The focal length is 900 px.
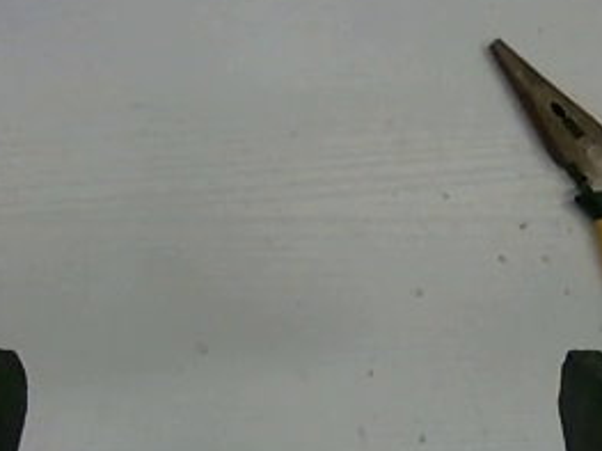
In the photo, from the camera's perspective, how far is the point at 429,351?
0.34 meters

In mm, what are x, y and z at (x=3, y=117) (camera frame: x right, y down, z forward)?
(-110, -40, 337)

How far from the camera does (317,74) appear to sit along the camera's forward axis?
35.1cm

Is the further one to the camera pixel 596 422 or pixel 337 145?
pixel 337 145

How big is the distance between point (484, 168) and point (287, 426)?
0.415 feet

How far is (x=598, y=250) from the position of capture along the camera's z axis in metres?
0.35

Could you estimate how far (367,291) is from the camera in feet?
1.12

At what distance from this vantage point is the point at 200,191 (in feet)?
1.12

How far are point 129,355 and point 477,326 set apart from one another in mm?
133

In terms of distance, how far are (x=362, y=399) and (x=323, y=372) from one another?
0.060ft

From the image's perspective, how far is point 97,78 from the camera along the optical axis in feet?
1.12

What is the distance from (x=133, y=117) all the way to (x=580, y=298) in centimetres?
18.7

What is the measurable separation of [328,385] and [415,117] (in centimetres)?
11.0

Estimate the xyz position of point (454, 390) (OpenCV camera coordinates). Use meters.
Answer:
(0.059, 0.064, 0.341)

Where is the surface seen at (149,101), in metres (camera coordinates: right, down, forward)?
(-0.057, -0.046, 0.343)

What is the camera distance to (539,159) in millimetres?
356

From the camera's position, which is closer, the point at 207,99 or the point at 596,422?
the point at 596,422

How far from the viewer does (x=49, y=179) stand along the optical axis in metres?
0.34

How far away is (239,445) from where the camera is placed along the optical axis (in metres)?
0.33
